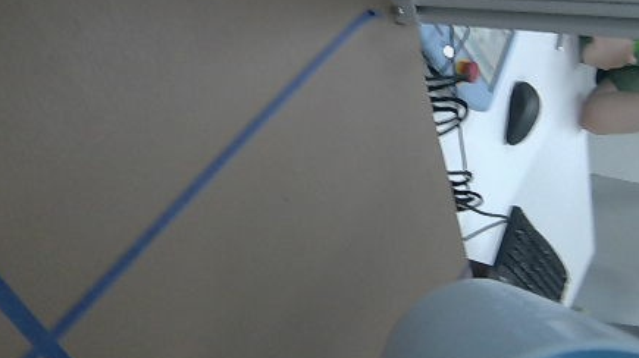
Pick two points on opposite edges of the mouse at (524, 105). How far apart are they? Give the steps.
True size ≈ 9.8 cm
Edge pixels: (518, 142), (528, 84)
Size in the image = √((528 − 518)² + (142 − 84)²) = 59 px
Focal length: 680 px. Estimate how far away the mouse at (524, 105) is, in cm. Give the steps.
Distance from the camera = focal length × true size ÷ size in the image = 680 × 9.8 ÷ 59 = 112.9 cm
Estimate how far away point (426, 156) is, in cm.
69.6
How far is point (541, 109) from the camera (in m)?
1.257
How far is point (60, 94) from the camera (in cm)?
35.6
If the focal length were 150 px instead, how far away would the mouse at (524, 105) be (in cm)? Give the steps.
Distance from the camera = focal length × true size ÷ size in the image = 150 × 9.8 ÷ 59 = 24.9 cm
